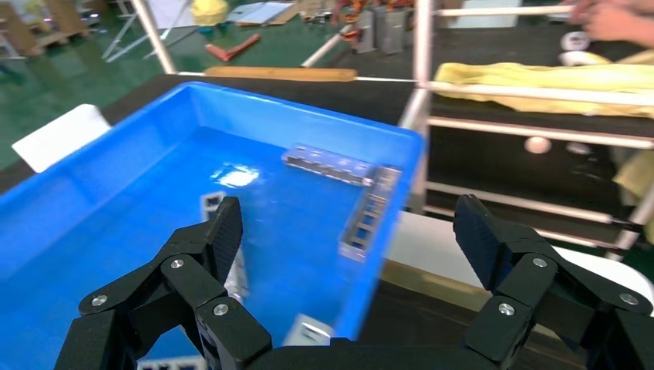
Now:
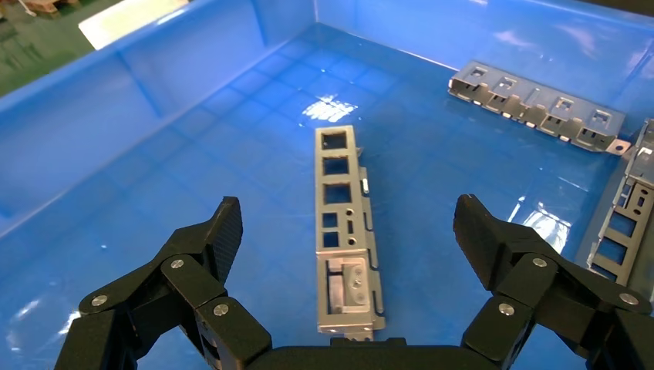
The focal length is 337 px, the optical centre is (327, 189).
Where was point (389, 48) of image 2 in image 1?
[250, 139]
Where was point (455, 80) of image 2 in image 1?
[287, 156]
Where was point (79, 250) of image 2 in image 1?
[44, 299]
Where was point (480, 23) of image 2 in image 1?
[294, 124]
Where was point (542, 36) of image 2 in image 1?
[324, 129]
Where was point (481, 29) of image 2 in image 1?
[295, 127]
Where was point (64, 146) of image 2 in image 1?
[24, 232]
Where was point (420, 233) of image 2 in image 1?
[269, 245]
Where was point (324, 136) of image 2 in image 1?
[208, 199]
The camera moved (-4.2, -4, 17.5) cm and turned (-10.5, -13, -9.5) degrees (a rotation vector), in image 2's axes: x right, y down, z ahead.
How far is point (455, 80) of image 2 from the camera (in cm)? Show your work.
Match in image 1: (287, 156)
Lens distortion: small
With the camera's turn undone = (287, 156) rotated by (10.5, 13, 9.5) degrees = (375, 92)
Shift in x = 375 - 455 = -80 px
Pixels from centre = 375 - 327 = 48 px
Depth = (focal length × move right - pixels from centre × move ahead) / shift = (337 × (-4.2) - 48 × 17.5) / (-80) = (-1415.4 - 840) / (-80) = -2255.4 / (-80) = 28.2 cm
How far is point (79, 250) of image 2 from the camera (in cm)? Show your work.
Match in image 1: (44, 299)
Lens distortion: small
With the camera's turn undone = (44, 299) rotated by (10.5, 13, 9.5) degrees = (154, 189)
Shift in x = 154 - 79 = 75 px
Pixels from centre = 154 - 327 = -173 px
Depth = (focal length × move right - pixels from centre × move ahead) / shift = (337 × (-4.2) - (-173) × 17.5) / 75 = (-1415.4 - (-3027.5)) / 75 = 1612.1 / 75 = 21.5 cm
